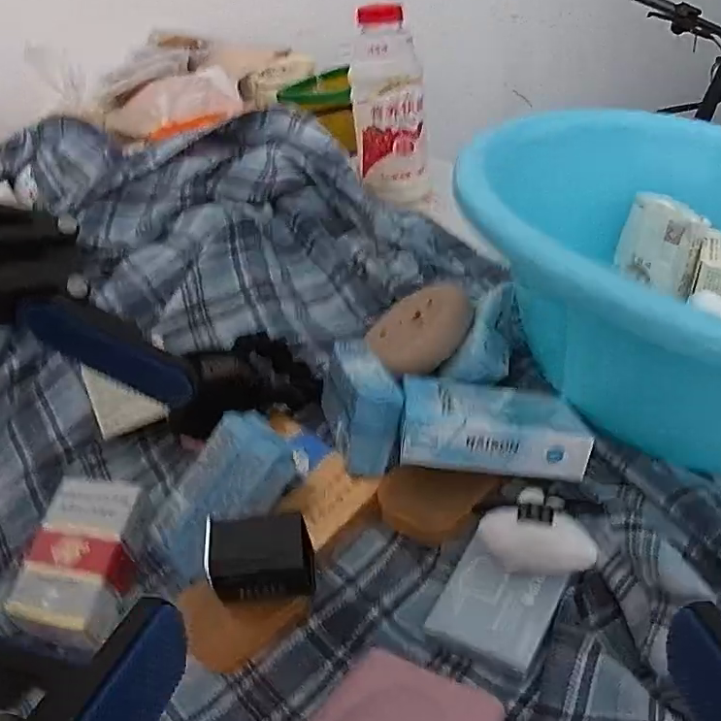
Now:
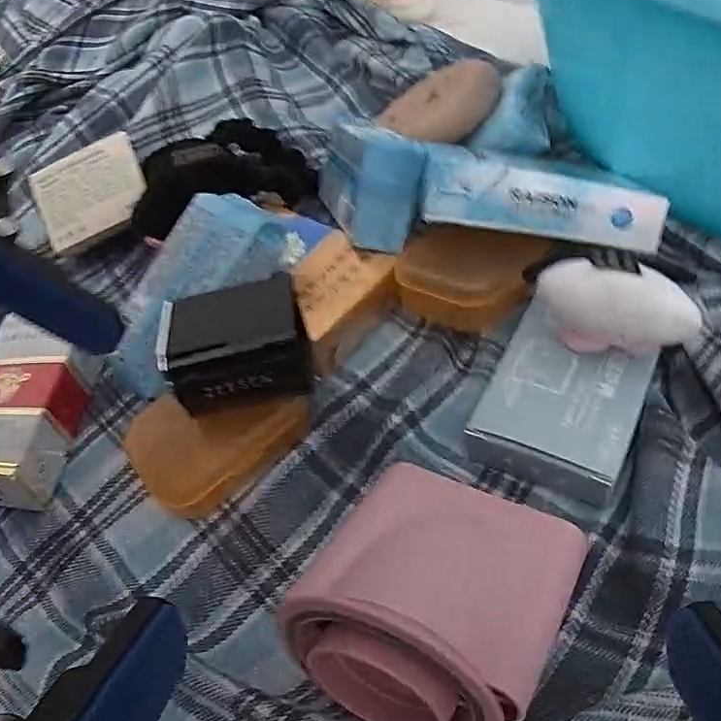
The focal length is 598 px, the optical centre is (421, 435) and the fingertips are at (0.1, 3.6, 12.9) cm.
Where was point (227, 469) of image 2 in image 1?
[250, 643]
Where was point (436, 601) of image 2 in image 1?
out of view
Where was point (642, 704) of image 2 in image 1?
out of view
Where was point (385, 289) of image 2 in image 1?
[370, 507]
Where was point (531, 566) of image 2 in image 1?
out of view
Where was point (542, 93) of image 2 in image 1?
[508, 314]
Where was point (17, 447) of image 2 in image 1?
[83, 606]
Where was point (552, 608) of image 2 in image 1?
out of view
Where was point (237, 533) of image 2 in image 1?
[256, 687]
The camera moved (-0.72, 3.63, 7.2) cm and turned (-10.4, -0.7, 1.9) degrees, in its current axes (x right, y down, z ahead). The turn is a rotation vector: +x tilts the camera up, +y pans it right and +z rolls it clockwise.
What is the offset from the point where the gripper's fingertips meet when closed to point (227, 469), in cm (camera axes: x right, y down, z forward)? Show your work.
Match in image 1: (250, 643)
Lens distortion: too large to triangulate
Depth by eye ~ 17.9 cm
Right of the camera ~ -6.0 cm
Down from the camera ~ 1.1 cm
Offset = (right, down, depth) - fingertips = (-6.0, 1.1, 17.9) - (0.1, 3.6, 12.9) = (-6.1, -2.5, 5.0) cm
Between the fingers? no
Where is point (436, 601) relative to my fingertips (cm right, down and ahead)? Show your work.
Match in image 1: out of view, so can't triangulate
Depth by eye ~ 12.8 cm
Right of the camera = (x - centre x) * depth / focal length = (436 - 421) * 12.8 / 598 = 0.3 cm
Down from the camera = (y - centre y) * depth / focal length = (601 - 435) * 12.8 / 598 = 3.6 cm
Offset = (right, down, depth) - fingertips = (0.3, 3.6, 12.8) - (0.1, 3.6, 12.9) = (0.2, 0.0, -0.1) cm
Between the fingers? yes
